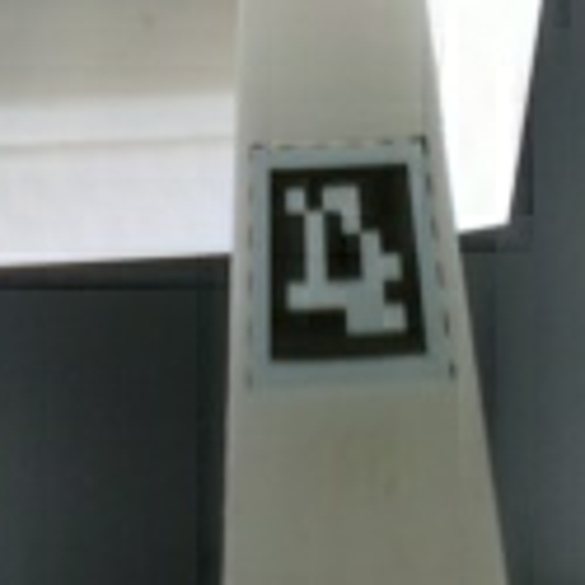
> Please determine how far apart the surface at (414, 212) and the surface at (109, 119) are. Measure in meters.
0.091 m
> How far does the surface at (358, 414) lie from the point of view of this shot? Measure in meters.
0.090 m
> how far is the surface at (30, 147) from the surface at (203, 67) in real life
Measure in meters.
0.041 m
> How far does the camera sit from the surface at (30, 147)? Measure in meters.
0.173 m
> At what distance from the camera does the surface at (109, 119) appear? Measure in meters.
0.170 m
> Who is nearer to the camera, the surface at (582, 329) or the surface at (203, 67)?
the surface at (203, 67)
